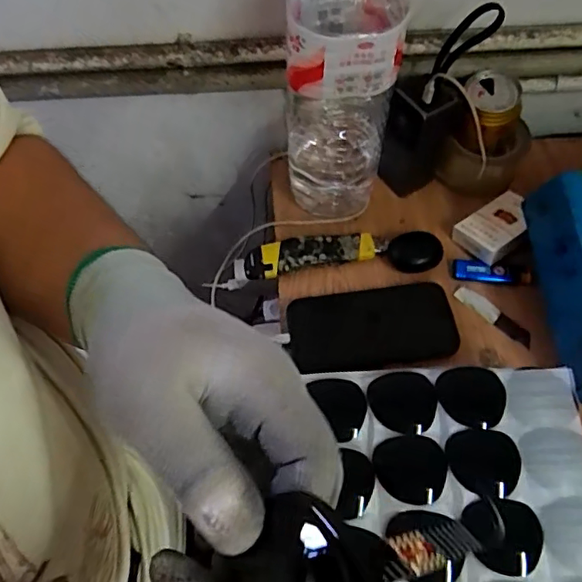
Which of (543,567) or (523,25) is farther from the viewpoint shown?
(523,25)

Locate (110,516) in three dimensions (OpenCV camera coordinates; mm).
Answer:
(-104, 130, 316)

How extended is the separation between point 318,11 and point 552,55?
0.893ft

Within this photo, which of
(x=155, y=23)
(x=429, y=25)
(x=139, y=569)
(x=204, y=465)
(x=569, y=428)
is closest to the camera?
(x=204, y=465)

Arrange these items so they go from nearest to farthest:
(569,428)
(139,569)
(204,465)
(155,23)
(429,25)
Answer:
(204,465), (139,569), (569,428), (155,23), (429,25)

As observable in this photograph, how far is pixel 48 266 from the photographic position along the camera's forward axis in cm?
28.3

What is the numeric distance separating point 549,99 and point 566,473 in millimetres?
453

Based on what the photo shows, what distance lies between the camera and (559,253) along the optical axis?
1.651ft

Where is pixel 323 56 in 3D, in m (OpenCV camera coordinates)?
(0.026, -0.189, 0.431)

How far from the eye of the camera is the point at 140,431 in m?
0.197

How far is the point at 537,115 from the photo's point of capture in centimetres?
67.9

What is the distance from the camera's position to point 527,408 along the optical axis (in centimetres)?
42.4

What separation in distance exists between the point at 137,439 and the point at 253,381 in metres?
0.047

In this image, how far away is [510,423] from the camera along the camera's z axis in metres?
0.420

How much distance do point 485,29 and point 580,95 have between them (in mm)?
210

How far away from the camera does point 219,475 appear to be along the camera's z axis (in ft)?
0.626

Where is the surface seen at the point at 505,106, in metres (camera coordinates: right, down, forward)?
(0.225, -0.193, 0.560)

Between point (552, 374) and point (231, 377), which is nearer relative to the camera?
point (231, 377)

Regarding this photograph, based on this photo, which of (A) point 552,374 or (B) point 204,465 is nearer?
(B) point 204,465

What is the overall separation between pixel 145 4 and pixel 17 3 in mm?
114

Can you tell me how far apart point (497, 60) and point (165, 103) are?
37.6 centimetres

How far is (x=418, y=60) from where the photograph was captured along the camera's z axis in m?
0.572

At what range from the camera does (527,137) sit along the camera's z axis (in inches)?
25.24
